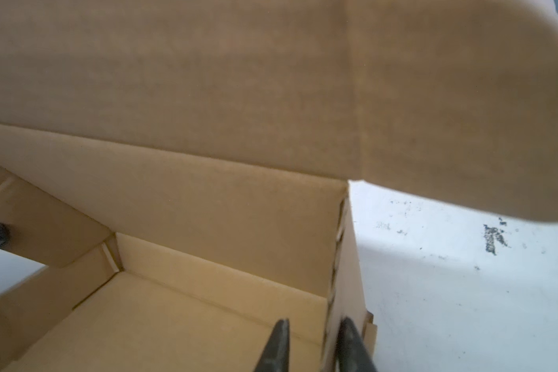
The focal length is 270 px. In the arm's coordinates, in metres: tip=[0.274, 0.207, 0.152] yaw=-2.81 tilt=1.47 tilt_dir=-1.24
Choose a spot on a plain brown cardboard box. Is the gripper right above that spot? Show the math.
Plain brown cardboard box: pixel (166, 106)
Going straight down, the gripper lands at: (311, 331)
Offset right in the picture ≈ -0.042 m
Offset up in the picture ≈ 0.024 m
Picture right, in the arm's axes = (cos(yaw), sin(yaw)) = (cos(-2.81), sin(-2.81)) = (-0.946, -0.326)
Picture up, in the arm's axes = (-sin(yaw), cos(yaw)) = (0.326, -0.946)
Move = offset right × picture right + offset up × picture up = -0.042 × (-0.946, -0.326) + 0.024 × (0.326, -0.946) = (0.048, -0.009) m
Target = tip + move = (0.274, 0.207) + (0.048, -0.009) = (0.322, 0.198) m
Length of the move = √(0.048² + (-0.009)²) = 0.049 m
Lined up (within 0.02 m)? 0.049 ≥ 0.02, so no
